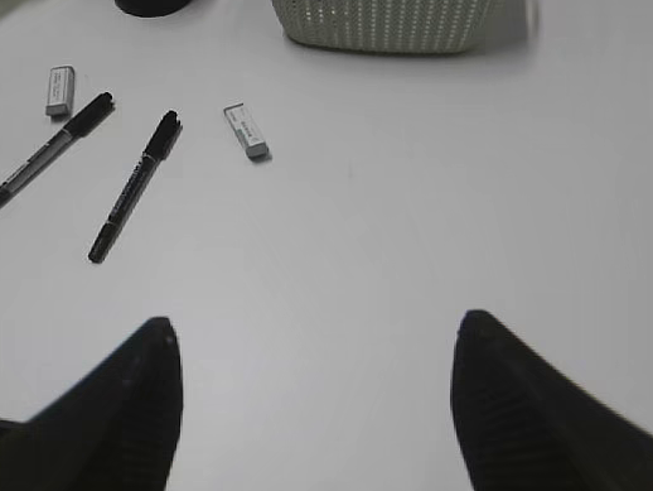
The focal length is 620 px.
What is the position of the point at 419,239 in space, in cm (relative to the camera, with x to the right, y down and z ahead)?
(6.2, -0.4, 41.1)

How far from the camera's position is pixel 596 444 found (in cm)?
7.7

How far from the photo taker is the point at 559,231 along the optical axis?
0.412 meters

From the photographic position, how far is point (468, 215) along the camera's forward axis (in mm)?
422

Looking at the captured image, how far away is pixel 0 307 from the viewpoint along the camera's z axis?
0.388 m

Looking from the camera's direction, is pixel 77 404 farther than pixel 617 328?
No

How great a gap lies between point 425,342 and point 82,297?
0.704 ft

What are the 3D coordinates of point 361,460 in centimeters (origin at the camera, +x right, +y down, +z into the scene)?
(1.8, 11.3, 33.0)

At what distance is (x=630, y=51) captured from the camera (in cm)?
51.7

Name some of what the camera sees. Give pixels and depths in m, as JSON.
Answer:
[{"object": "basket", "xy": [387, 1], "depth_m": 0.472}]

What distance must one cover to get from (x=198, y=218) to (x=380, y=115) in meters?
0.164

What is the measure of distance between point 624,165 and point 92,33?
1.479 ft

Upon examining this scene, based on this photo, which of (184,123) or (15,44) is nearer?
(184,123)

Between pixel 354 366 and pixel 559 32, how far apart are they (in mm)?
359

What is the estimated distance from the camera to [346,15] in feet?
1.606

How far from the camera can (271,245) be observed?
0.411m

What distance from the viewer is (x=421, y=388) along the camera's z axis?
352 millimetres

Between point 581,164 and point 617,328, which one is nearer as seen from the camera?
point 617,328
